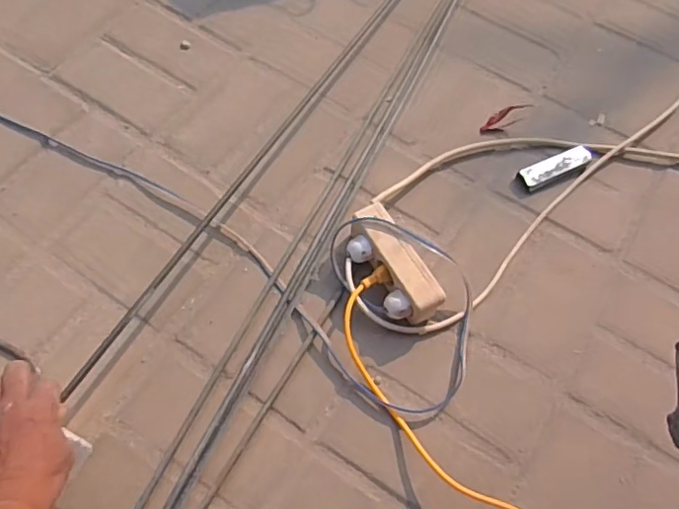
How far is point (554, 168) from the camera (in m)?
0.81
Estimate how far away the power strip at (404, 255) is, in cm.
71.2
